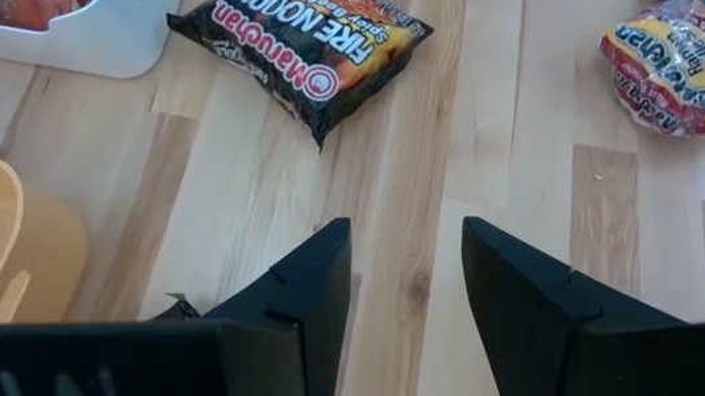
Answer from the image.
Between the packet located at 324,40 and the white bin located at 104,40, the end-of-arm tool is nearest to the packet.
